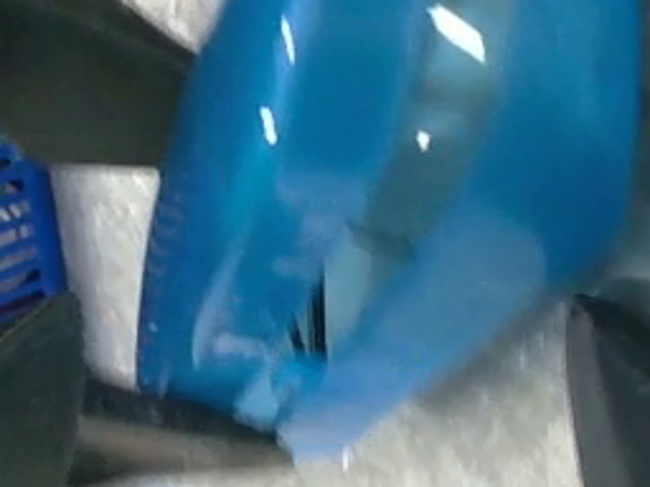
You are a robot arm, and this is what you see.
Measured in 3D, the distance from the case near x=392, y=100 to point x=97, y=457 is 10.1 centimetres.
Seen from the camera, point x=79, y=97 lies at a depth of 19.4 centimetres.
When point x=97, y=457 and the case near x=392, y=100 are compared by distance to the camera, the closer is the case near x=392, y=100.
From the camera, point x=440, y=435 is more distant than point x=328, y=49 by 11.2 centimetres.
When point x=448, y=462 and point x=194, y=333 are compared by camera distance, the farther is point x=448, y=462.
